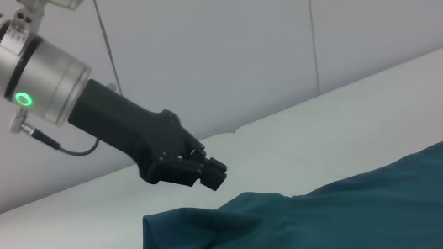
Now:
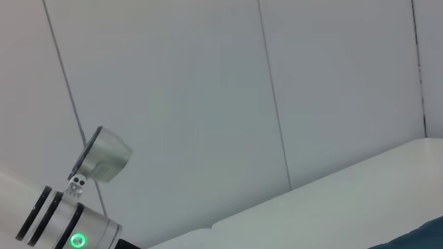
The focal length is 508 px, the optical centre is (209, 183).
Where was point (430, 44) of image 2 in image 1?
out of view
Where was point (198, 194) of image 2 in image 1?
[223, 97]
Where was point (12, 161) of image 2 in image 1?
hidden
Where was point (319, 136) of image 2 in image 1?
[353, 38]
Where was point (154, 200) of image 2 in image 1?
[178, 102]
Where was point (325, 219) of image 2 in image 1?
[354, 125]
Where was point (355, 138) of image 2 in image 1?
[392, 40]
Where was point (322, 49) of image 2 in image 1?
out of view
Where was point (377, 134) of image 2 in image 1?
[416, 36]
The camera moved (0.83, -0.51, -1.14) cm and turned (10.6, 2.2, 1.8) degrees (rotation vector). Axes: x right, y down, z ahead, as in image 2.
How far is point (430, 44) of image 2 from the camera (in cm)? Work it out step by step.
Same point in image 1: out of view, so can't triangulate
Depth by eye ~ 111.2 cm
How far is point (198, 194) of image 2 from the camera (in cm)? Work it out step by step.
Same point in image 1: (223, 97)
Lens distortion: small
Without the rotation = (223, 97) rotated by (-10.6, -2.2, -1.8) degrees = (202, 192)
Shift in x = 202 - 198 = 4 px, too small to triangulate
Depth by eye ~ 96.9 cm
